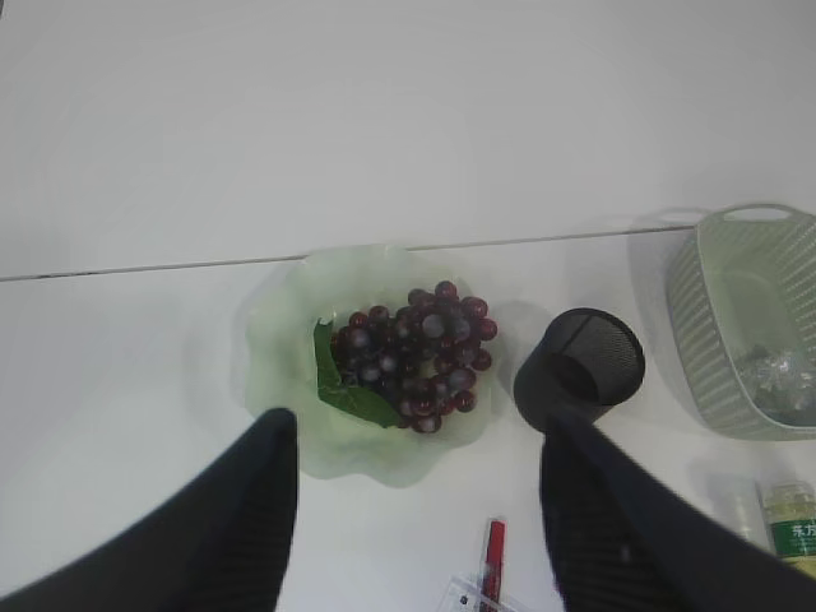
* **lateral correction for the plate near (269, 384):** Left 4.8 inches
* **remaining stroke from fingertips to the plate near (269, 384):** 14.1 inches
